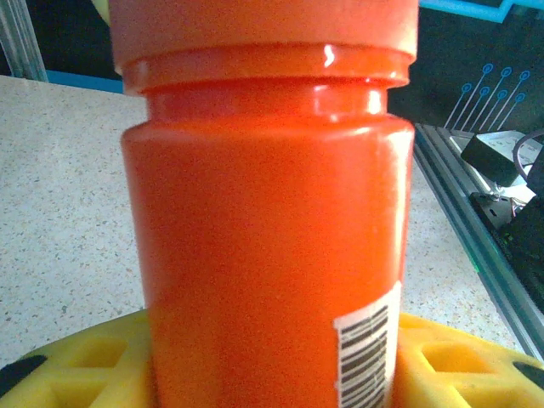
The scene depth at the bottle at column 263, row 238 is 0.05 m.
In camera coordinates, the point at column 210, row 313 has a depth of 0.05 m.
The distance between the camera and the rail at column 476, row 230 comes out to 0.45 m.
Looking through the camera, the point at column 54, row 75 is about 0.60 m away.
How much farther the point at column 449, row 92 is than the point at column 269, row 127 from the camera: 0.57 m.
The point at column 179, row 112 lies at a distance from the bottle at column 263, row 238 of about 0.02 m.
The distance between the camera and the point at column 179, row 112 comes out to 0.05 m.
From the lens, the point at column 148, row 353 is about 0.06 m away.
